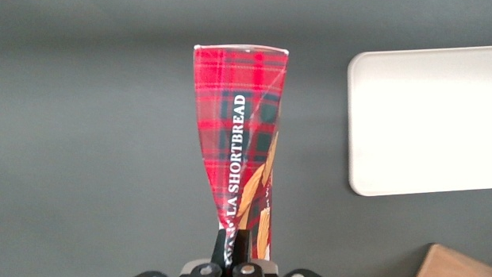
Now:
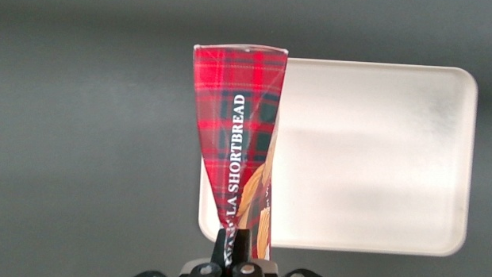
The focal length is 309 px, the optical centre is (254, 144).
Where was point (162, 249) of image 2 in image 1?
[323, 209]
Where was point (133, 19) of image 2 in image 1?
[286, 31]
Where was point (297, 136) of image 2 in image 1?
[421, 110]
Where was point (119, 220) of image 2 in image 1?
[288, 191]
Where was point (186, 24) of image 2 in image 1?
[329, 30]
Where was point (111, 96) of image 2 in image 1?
hidden
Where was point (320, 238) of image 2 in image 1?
[441, 186]
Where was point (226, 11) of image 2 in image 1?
[360, 17]
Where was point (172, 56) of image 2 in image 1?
[320, 58]
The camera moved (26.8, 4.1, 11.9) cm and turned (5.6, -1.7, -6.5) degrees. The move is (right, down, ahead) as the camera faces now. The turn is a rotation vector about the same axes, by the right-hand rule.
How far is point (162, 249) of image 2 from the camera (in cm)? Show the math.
Same point in image 1: (323, 209)
Lens distortion: small
With the camera's turn undone = (323, 209) rotated by (-5.6, 1.7, 6.5) degrees = (325, 250)
Shift in x = 325 - 162 = 163 px
Pixels from centre = 325 - 254 = 71 px
Depth = (focal length * move right - pixels from centre * move ahead) / shift = (309 * 26.8 - 71 * 11.9) / 163 = (8281.2 - 844.9) / 163 = 7436.3 / 163 = 45.6 cm
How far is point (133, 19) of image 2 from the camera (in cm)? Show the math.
Same point in image 1: (286, 31)
Lens distortion: small
With the camera's turn undone = (286, 31) rotated by (-5.6, 1.7, 6.5) degrees = (305, 68)
Shift in x = 305 - 133 = 172 px
Pixels from centre = 305 - 254 = 51 px
Depth = (focal length * move right - pixels from centre * move ahead) / shift = (309 * 26.8 - 51 * 11.9) / 172 = (8281.2 - 606.9) / 172 = 7674.3 / 172 = 44.6 cm
